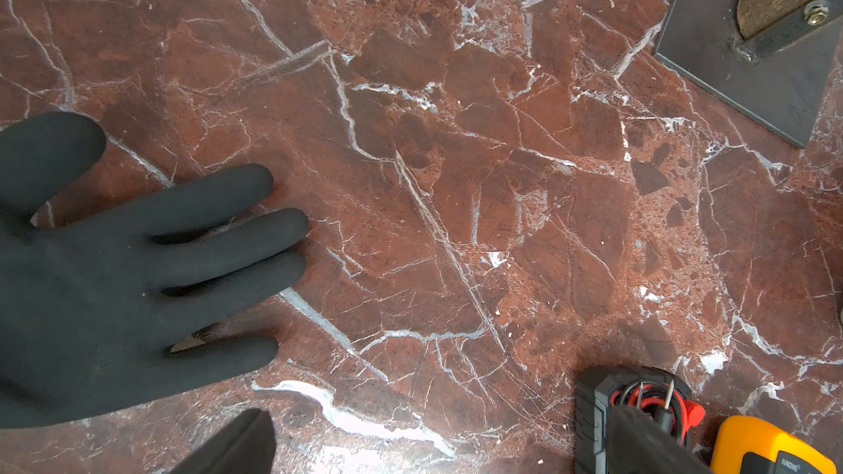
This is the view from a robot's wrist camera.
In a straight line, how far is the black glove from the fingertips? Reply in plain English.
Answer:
The gap is 18.4 centimetres.
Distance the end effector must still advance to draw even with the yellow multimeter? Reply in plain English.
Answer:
6.0 centimetres more.
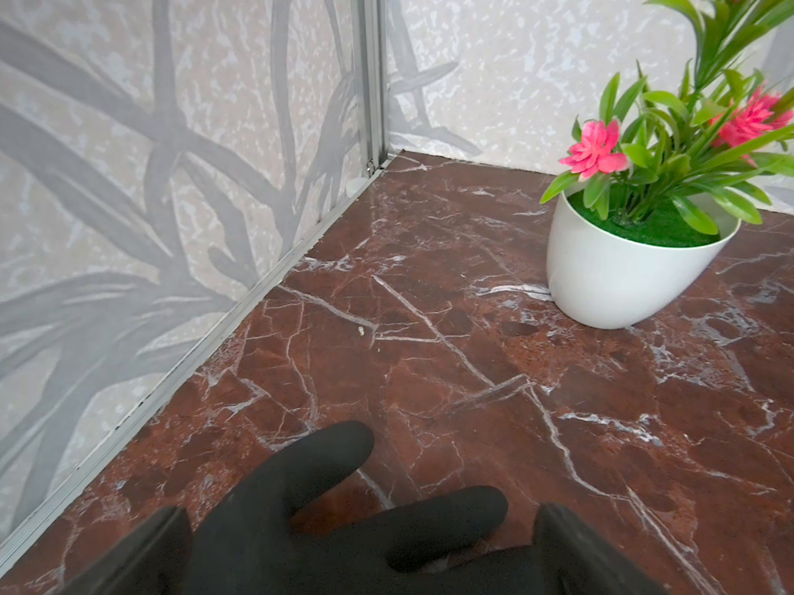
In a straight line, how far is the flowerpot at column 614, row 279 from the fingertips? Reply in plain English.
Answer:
The gap is 21.7 centimetres.
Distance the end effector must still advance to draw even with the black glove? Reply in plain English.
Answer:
2.7 centimetres more.
